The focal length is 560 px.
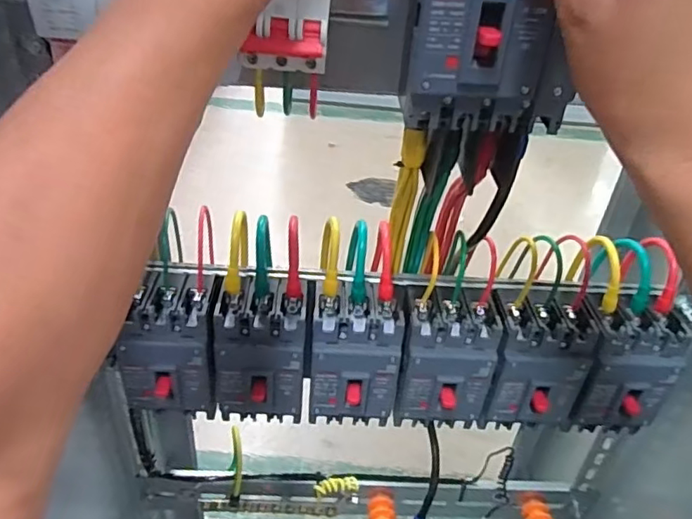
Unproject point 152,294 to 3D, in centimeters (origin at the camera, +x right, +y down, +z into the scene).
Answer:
(-16.4, 2.9, 46.9)

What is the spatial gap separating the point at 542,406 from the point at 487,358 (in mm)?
69

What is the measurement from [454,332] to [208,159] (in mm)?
1798

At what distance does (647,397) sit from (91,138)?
1.594 ft

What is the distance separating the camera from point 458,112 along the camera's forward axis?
35.5cm

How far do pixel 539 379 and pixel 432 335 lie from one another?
0.332 ft

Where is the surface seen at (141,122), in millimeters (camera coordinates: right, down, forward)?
(-82, -55, 222)

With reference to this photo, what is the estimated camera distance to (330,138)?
2.312 m

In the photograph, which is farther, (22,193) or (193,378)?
(193,378)

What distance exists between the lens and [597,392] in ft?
1.632

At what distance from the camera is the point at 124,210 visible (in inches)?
8.70

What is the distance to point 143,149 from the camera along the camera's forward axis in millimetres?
225

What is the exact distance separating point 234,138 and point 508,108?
75.18 inches

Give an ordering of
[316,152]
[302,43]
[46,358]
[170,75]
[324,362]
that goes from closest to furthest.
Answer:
[46,358] → [170,75] → [302,43] → [324,362] → [316,152]

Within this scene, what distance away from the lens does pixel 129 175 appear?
0.727 feet

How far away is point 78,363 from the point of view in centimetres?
21.3

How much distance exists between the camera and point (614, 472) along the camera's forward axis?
71.2 centimetres

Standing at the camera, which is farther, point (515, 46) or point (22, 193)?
point (515, 46)

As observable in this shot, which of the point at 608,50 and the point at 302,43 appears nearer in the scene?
the point at 608,50

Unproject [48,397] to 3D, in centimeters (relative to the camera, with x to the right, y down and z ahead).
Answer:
(-10.9, 5.1, 20.2)

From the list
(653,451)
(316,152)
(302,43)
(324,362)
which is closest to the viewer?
(302,43)

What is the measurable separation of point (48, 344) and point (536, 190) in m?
0.669

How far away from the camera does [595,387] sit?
494mm
